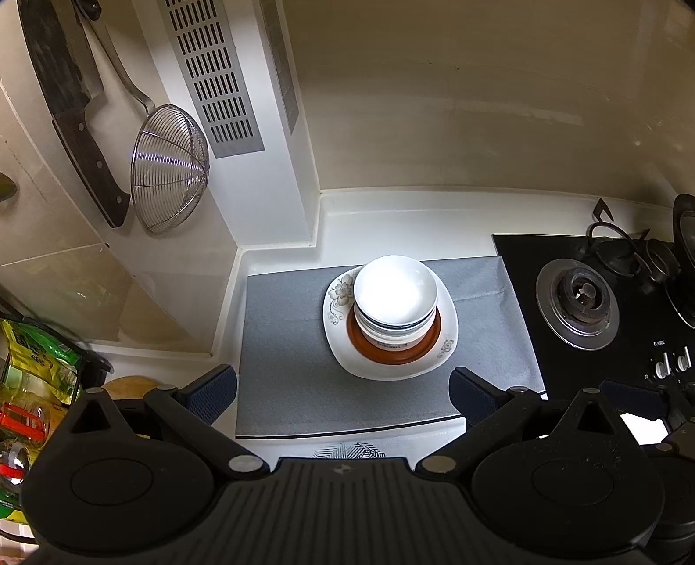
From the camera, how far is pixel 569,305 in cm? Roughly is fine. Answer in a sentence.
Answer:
Seen from the camera, pixel 569,305 lies at a depth of 50 centimeters.
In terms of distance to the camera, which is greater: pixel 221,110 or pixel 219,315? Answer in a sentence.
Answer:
Of the two, pixel 221,110 and pixel 219,315, the farther is pixel 219,315.
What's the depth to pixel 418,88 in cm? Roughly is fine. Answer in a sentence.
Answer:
From where the picture was taken, pixel 418,88 is about 48 centimeters away.
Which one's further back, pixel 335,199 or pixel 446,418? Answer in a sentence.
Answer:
Comparing how far pixel 335,199 and pixel 446,418 are from the camera, the farther is pixel 335,199.
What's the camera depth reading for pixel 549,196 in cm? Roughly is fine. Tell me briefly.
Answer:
The scene depth at pixel 549,196 is 64 centimeters.
